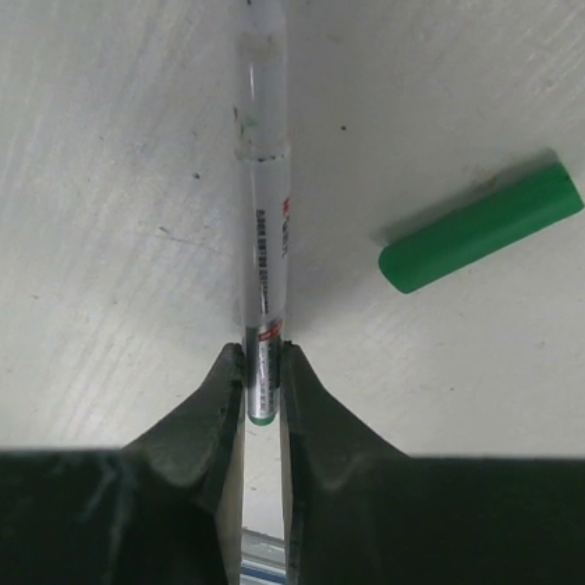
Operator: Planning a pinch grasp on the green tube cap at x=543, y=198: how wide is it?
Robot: 0.011 metres
